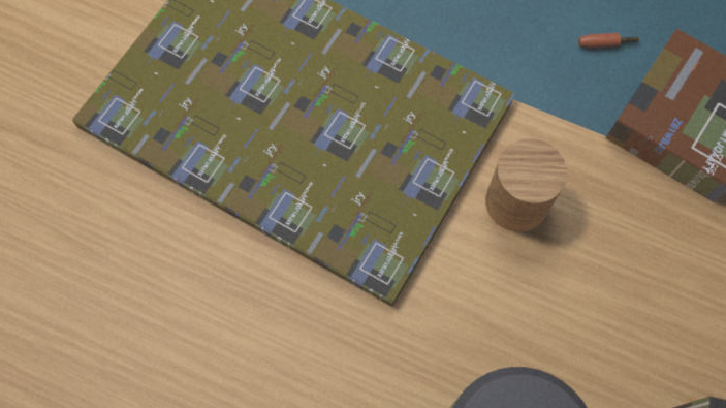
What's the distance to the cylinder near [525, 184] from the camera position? Estimated at 44.9cm.
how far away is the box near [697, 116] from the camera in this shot The depth is 49.1cm.
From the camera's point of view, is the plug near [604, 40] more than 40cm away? Yes.
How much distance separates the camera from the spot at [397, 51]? I'd estimate 52.7cm.
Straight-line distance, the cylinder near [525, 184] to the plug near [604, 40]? It comes to 14.7cm.
